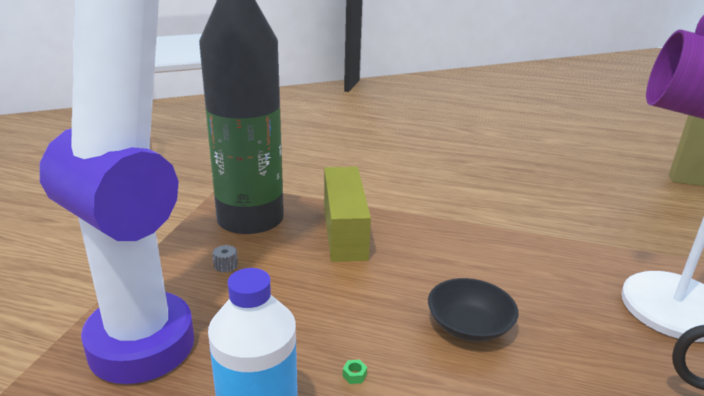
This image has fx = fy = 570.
(1) What's nearer the camera in this picture, the block at (346, 214) or the nut at (353, 375)?
A: the block
B: the nut
Solution: B
(2) In three-dimensional space, how far apart are the gear at (225, 258) and the bowl at (472, 309)?
A: 18 centimetres
B: 28 centimetres
Solution: B
(3) From where this photo was taken, how far away is the bowl at (472, 309)?
A: 60 centimetres
B: 132 centimetres
C: 27 centimetres
D: 13 centimetres
Solution: A
(4) Tell me how far it is between the block at (346, 214) and point (276, 287).
A: 11 centimetres
B: 23 centimetres
Solution: A
(5) In terms of distance from the camera, does point (276, 287) exceed point (1, 322)?
A: No
B: Yes
Solution: A
(6) Range to the gear at (225, 258)?
A: 35 centimetres
B: 119 centimetres
C: 64 centimetres
Solution: C
(7) Is the separation between point (391, 193) and the camera under 90 centimetres?
A: No
B: Yes
Solution: A
(8) What's the z-distance of point (523, 394) from the camera?
A: 88 centimetres
B: 29 centimetres
C: 17 centimetres
D: 51 centimetres
Solution: D
